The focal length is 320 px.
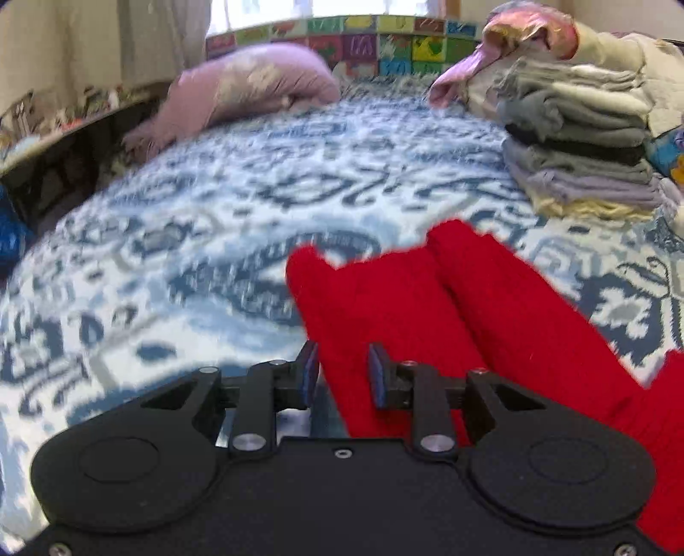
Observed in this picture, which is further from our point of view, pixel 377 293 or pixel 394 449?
pixel 377 293

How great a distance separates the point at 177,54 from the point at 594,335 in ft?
5.732

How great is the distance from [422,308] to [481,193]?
9.56 inches

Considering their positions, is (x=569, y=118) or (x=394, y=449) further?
(x=569, y=118)

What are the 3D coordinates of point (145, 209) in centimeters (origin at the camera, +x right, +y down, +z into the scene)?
(-32.9, -10.9, 44.8)

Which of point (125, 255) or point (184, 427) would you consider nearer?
point (184, 427)

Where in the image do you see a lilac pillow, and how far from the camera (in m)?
[252,94], 0.878 m

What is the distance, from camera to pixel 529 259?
10.82 inches

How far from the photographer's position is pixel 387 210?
0.358 m

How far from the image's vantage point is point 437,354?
7.29 inches

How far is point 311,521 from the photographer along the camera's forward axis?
0.134 ft

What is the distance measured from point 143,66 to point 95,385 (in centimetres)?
164.8

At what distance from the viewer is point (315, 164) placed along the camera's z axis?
0.518 metres

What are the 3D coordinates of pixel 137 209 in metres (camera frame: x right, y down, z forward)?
(-0.352, -0.112, 0.454)

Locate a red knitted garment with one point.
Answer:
[449,308]

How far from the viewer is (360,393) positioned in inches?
6.44

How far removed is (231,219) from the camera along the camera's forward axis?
1.269 feet

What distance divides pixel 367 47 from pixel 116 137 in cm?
142.4

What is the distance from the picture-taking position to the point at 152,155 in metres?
1.052

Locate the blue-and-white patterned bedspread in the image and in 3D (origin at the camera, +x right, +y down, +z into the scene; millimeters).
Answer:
[213, 239], at (-151, -41, 347)
